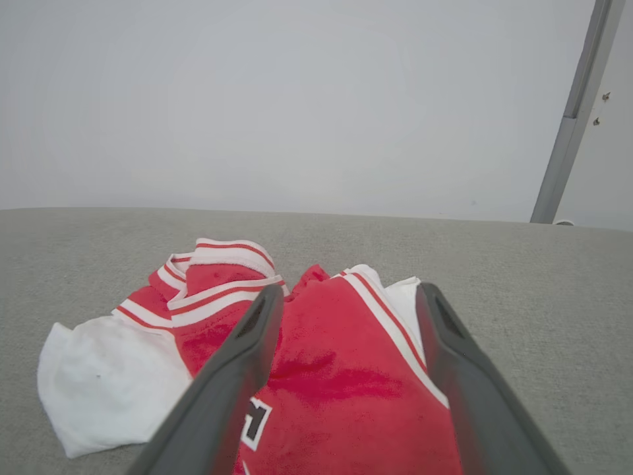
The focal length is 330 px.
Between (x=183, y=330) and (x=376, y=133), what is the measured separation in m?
0.435

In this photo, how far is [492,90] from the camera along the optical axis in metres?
0.458

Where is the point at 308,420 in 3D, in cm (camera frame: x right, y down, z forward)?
(-0.3, 8.2, 14.6)

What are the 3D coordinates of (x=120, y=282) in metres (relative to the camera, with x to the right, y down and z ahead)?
(-0.194, 0.044, 0.334)

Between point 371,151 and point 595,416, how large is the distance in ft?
1.477

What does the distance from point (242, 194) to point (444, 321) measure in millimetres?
570

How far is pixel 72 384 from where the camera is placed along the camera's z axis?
0.202 meters

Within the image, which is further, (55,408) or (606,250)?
(606,250)

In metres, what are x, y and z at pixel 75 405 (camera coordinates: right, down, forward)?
(-0.142, 0.099, 0.196)

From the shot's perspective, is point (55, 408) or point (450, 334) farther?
point (55, 408)

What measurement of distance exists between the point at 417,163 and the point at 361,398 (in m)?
0.461

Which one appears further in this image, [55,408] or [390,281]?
[390,281]

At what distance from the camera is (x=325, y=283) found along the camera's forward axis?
20.3cm

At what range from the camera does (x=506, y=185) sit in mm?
526

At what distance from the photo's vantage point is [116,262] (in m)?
0.368

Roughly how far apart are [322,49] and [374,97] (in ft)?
0.338

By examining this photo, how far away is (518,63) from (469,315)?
1.308ft

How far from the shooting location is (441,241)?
339mm

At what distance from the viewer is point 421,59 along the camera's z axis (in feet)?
1.495

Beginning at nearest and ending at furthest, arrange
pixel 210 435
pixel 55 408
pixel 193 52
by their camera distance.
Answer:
pixel 210 435
pixel 55 408
pixel 193 52

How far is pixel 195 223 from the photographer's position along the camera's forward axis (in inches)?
17.14

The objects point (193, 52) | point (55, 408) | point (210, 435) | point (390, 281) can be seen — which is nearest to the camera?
point (210, 435)

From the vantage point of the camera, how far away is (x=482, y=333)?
0.231 meters
